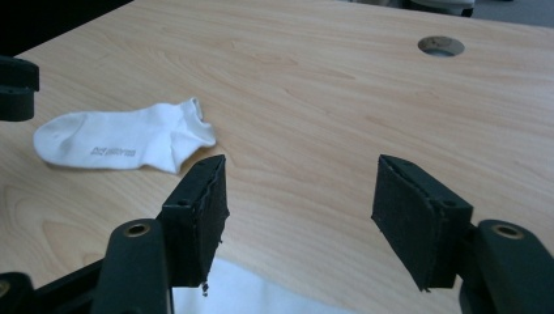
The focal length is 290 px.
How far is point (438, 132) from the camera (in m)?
0.24
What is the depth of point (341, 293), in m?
0.17
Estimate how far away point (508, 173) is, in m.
0.21
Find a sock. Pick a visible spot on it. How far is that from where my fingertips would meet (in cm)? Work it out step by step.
Where the fingertips would meet: at (299, 173), depth ≈ 11.2 cm
Sock: at (150, 136), depth ≈ 27.0 cm
Ahead = object depth − fingertip depth = 27.0 − 11.2 = 15.8 cm
Right of the fingertips ≈ -12.9 cm
Down from the fingertips ≈ -2.6 cm
Straight-line distance = √(ahead² + right² + down²) = √(15.8² + (-12.9)² + (-2.6)²) = 20.6 cm
